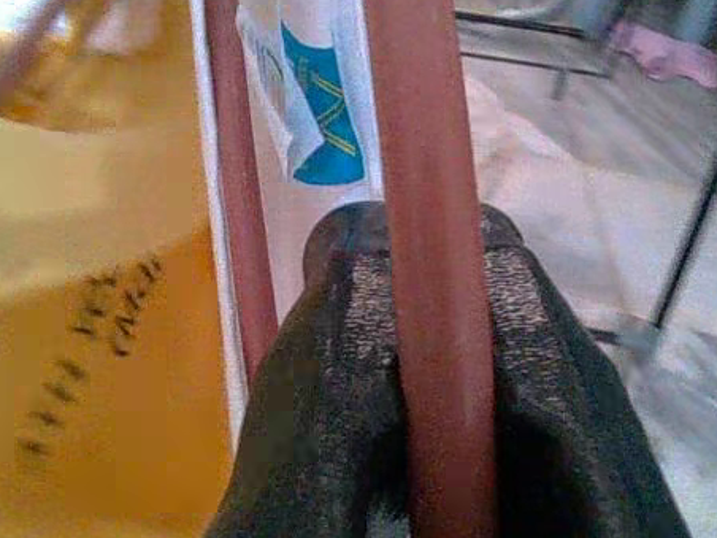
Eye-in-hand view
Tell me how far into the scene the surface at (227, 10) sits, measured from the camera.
12.9 cm.
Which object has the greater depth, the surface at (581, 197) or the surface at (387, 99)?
The surface at (581, 197).
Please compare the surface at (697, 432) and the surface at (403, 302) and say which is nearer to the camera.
The surface at (403, 302).
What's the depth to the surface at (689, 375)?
90.6 cm.
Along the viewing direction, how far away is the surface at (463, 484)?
6.1 cm.
